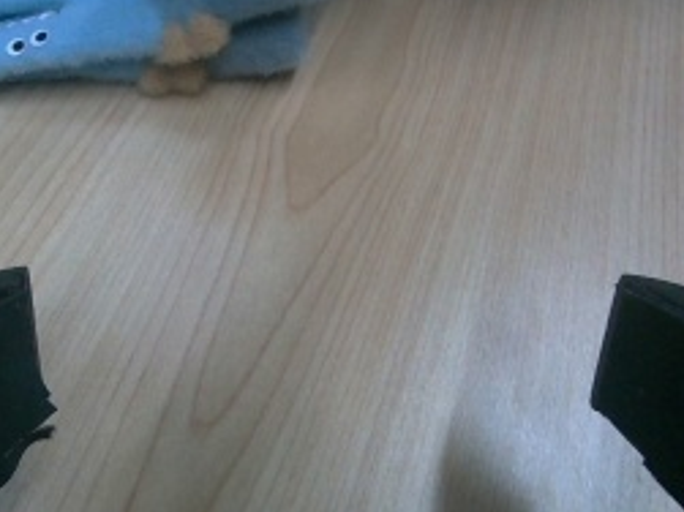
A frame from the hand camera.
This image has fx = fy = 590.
[INFO] the surface at [393, 93] distance to camera (centimeters): 17.3
[INFO] the surface at [658, 333] distance to camera (centimeters): 8.2
[INFO] the surface at [55, 352] distance to camera (centimeters): 11.9
